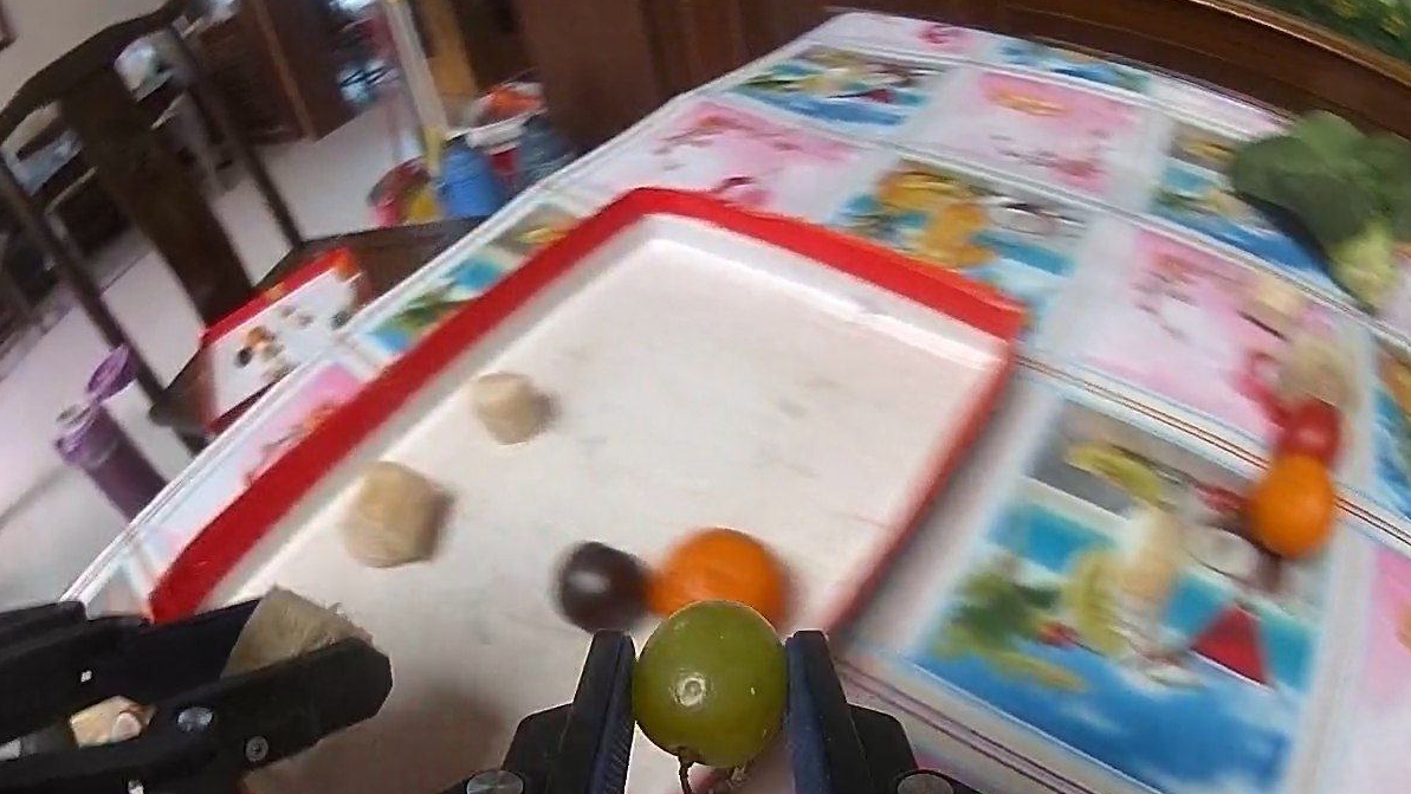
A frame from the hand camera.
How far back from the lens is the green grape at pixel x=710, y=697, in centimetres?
10.7 centimeters
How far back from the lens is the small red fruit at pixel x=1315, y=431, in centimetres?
18.6 centimeters
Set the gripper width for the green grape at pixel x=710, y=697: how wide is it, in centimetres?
2.6 centimeters
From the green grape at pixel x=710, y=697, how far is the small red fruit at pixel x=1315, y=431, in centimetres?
23.1 centimeters
